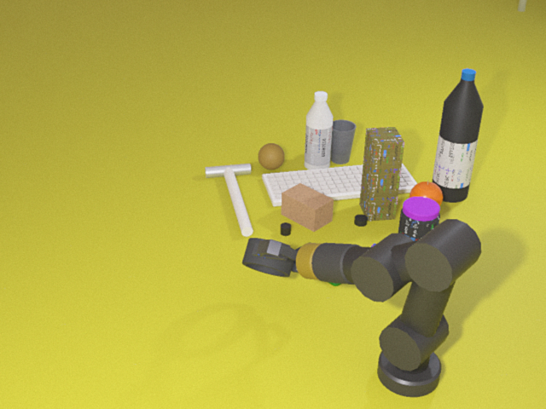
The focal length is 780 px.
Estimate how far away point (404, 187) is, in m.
1.845
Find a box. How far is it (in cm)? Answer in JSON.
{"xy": [381, 173], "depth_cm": 168.2}
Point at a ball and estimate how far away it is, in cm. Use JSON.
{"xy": [271, 156], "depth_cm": 189.0}
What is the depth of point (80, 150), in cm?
200.3
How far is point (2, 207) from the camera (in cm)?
176.7
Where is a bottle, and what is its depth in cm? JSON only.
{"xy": [318, 134], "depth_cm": 187.7}
